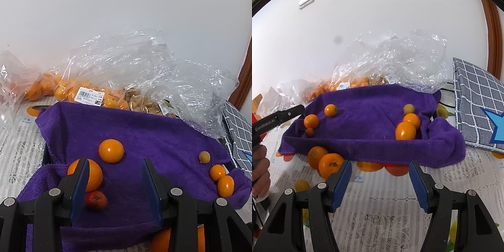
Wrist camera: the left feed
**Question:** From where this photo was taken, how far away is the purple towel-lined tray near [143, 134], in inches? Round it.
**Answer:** The camera is 12 in from the purple towel-lined tray near [143, 134].

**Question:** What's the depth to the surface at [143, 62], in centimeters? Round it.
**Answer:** The depth is 37 cm.

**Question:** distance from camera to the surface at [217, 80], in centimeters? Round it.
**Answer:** Depth: 28 cm.

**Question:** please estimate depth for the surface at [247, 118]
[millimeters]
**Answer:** 560 mm from the camera.

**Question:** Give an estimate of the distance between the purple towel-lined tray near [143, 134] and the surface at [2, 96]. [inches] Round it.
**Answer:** 10 in or so.

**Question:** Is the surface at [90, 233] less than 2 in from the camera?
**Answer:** no

